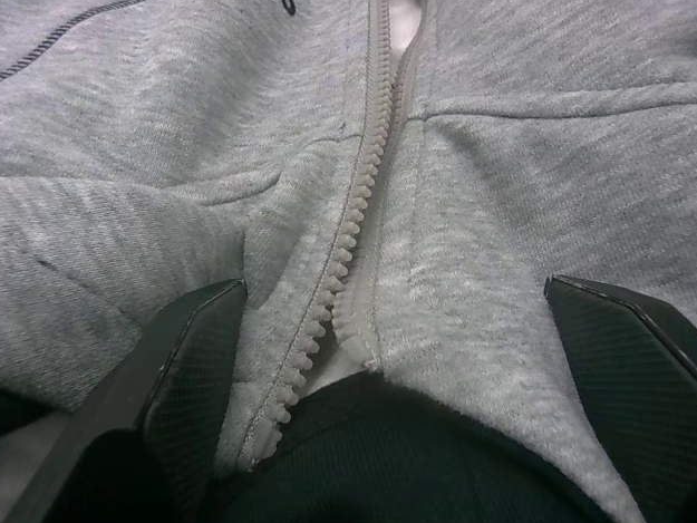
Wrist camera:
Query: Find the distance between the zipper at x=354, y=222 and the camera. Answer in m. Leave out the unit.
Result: 0.10
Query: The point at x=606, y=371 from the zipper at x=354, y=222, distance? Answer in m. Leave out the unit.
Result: 0.06
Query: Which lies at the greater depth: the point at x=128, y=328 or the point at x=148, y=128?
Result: point at x=148, y=128
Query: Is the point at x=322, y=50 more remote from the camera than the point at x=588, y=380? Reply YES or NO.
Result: YES.
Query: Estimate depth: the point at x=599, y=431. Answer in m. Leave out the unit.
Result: 0.08
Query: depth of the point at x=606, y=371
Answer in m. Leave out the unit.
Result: 0.08
